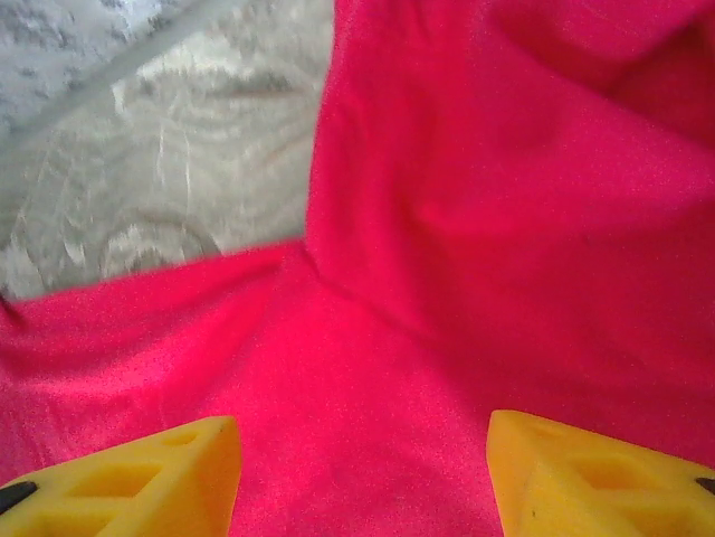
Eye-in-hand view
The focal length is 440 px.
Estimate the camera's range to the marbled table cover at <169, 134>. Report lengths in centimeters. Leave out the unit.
25

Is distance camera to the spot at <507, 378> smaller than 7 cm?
No

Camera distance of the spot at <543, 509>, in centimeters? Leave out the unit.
7

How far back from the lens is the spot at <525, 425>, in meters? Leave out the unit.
0.08

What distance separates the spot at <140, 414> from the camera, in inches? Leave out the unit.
10

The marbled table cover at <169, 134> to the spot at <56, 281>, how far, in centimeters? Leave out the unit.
16

